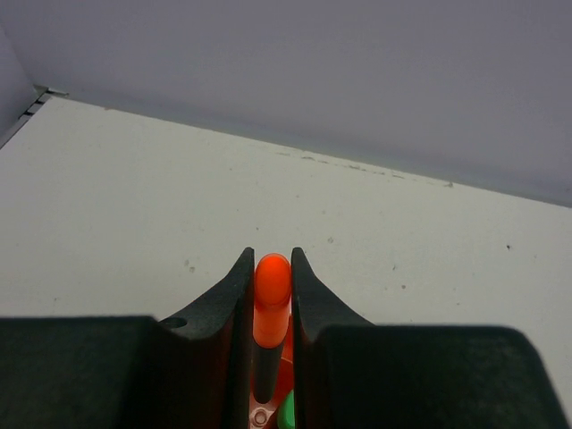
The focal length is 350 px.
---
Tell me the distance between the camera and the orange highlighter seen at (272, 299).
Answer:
About 12.7 cm
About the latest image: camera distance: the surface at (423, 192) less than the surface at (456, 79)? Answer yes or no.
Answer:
No
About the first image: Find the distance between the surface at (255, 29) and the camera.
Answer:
About 45.3 cm
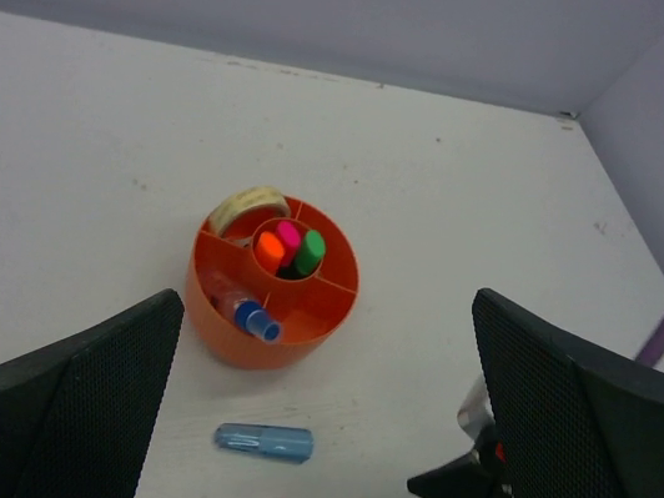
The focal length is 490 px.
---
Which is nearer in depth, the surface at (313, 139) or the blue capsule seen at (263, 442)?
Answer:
The blue capsule seen at (263, 442)
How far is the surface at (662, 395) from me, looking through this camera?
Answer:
About 6.8 cm
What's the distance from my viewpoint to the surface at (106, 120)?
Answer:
About 55.2 cm
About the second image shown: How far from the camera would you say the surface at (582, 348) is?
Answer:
About 9.4 cm
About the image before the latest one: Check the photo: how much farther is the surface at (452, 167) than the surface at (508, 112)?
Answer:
About 9.1 cm
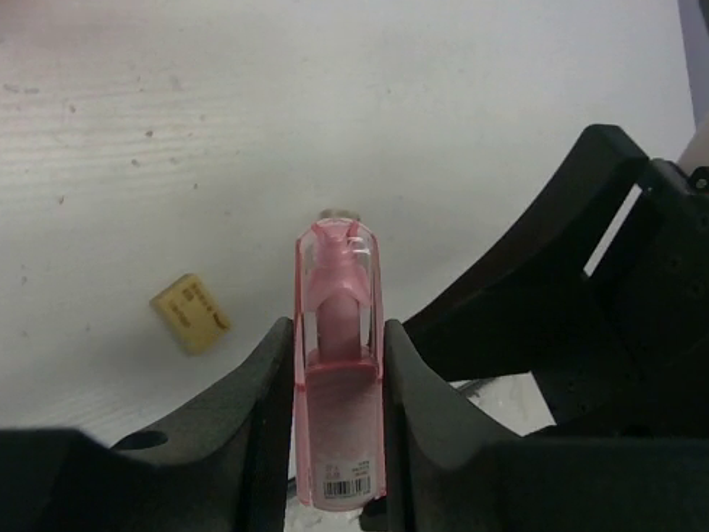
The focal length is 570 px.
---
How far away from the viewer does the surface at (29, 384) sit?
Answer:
About 22.9 cm
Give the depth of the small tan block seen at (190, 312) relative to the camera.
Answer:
About 26.0 cm
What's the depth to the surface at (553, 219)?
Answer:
About 17.1 cm
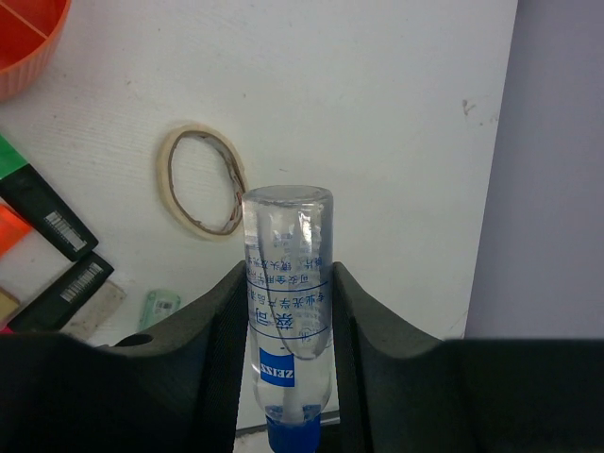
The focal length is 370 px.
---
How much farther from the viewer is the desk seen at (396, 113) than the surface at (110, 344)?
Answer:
About 17.5 cm
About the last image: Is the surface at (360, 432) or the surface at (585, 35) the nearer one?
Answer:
The surface at (360, 432)
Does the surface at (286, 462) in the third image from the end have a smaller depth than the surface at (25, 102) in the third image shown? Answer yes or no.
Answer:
No
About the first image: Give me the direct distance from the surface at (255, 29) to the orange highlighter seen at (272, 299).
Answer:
About 42.8 cm
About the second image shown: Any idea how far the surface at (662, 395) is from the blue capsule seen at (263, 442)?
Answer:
About 39.5 cm
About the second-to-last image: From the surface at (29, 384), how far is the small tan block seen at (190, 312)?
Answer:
About 6.9 cm
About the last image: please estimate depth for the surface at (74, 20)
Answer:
About 27.0 cm
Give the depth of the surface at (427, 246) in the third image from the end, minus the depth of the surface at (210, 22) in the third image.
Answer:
34.2 cm
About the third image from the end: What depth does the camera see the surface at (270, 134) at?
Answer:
About 63.0 cm
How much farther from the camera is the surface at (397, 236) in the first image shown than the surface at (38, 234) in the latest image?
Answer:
21.7 cm
